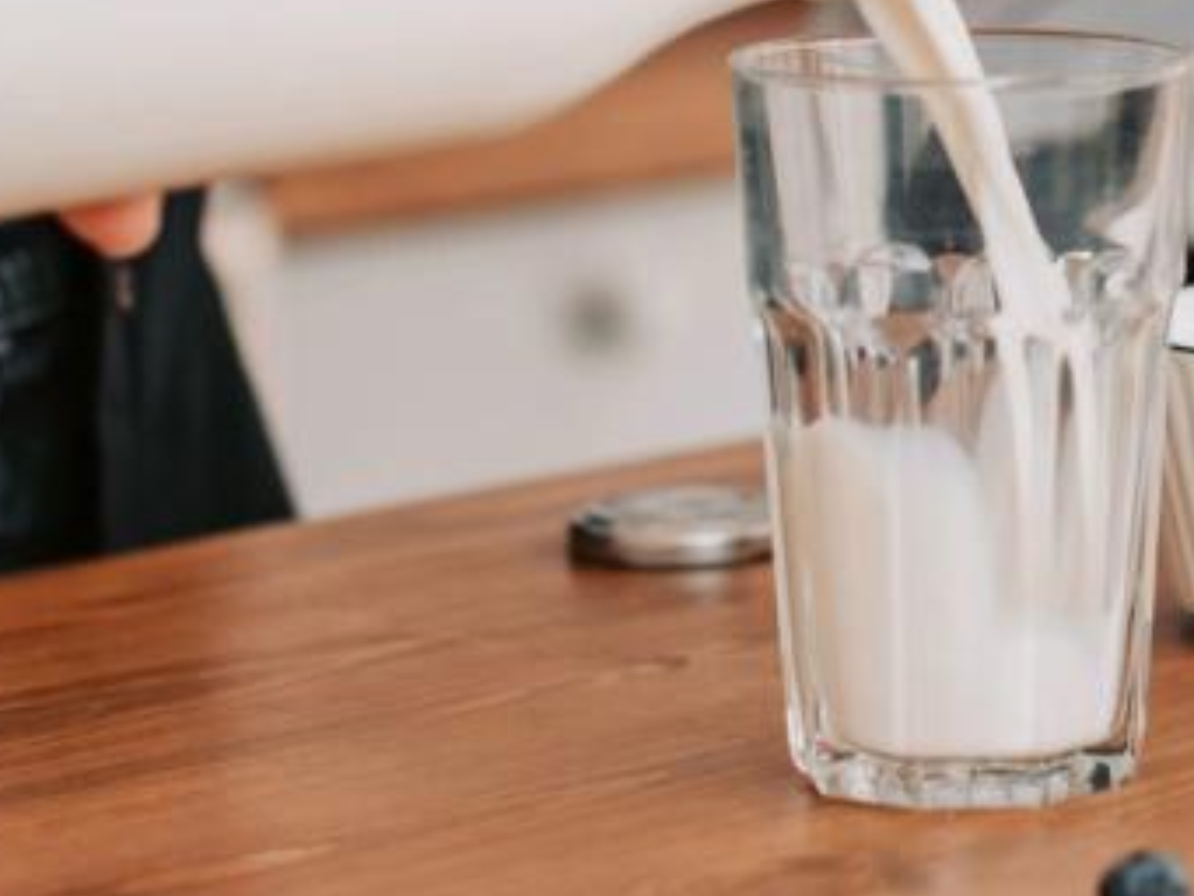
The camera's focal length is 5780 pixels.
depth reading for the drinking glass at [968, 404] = 101.4 cm
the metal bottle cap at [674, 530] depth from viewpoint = 120.8 cm
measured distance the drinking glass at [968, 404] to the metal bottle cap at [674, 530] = 20.3 cm
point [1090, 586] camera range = 101.0 cm
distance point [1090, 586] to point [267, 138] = 17.1 cm
